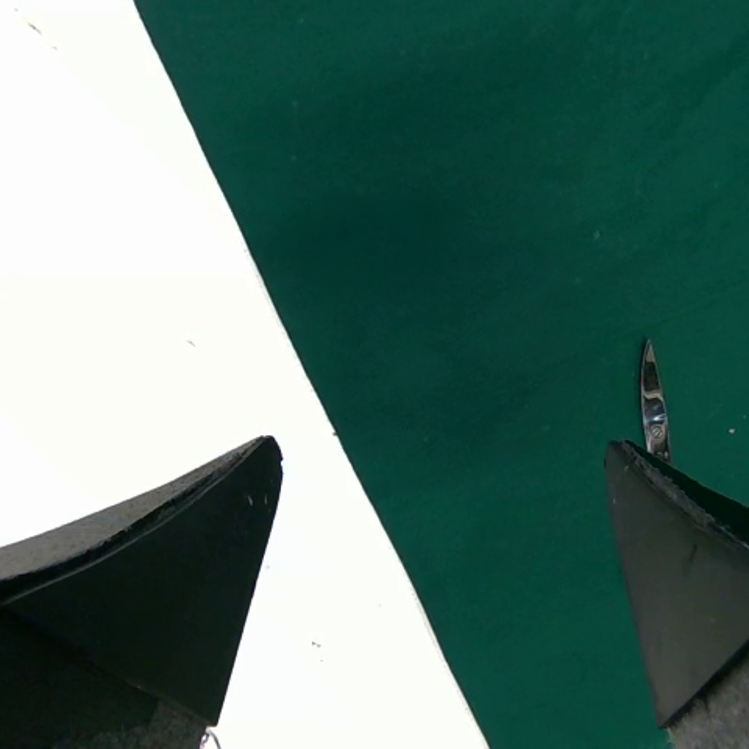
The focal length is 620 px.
In the direction the fingers point, how far is the dark green cloth drape ahead of the jaws?

The approach depth from the fingertips to the dark green cloth drape is about 128 millimetres.

Give the horizontal offset in the image from the fingertips to the dark green cloth drape.

The lateral move that lines the hand up with the dark green cloth drape is 12 millimetres to the right.

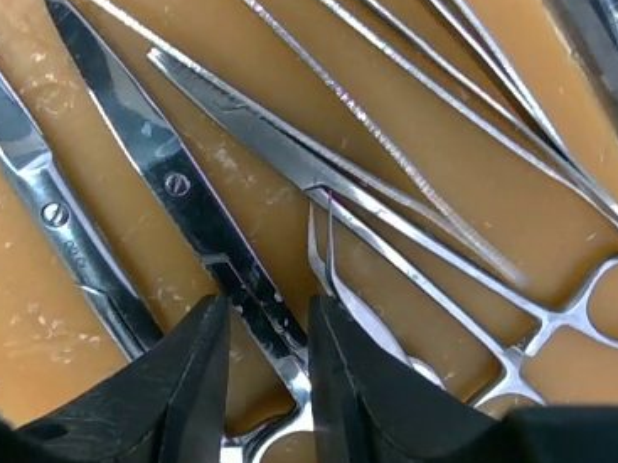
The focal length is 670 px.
In the direction the fingers point, how far is the scissors at pixel 245,118 ahead of the jaws?

The approach depth from the fingertips to the scissors at pixel 245,118 is about 21 millimetres.

Give the horizontal offset in the image from the fingertips to the scissors at pixel 245,118.

The lateral move that lines the hand up with the scissors at pixel 245,118 is 2 millimetres to the left.

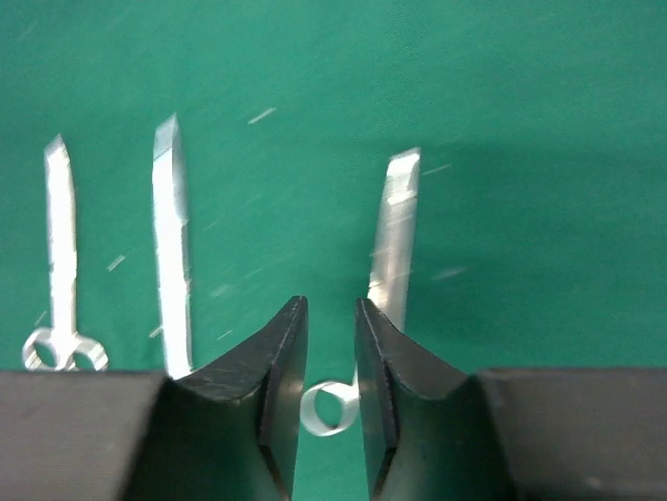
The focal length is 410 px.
In the direction the fingers point, how far is the scissors at pixel 392,256 ahead of the jaws?

The approach depth from the fingertips to the scissors at pixel 392,256 is about 28 millimetres.

Give the horizontal offset in the image from the fingertips to the scissors at pixel 392,256.

The lateral move that lines the hand up with the scissors at pixel 392,256 is 29 millimetres to the right.

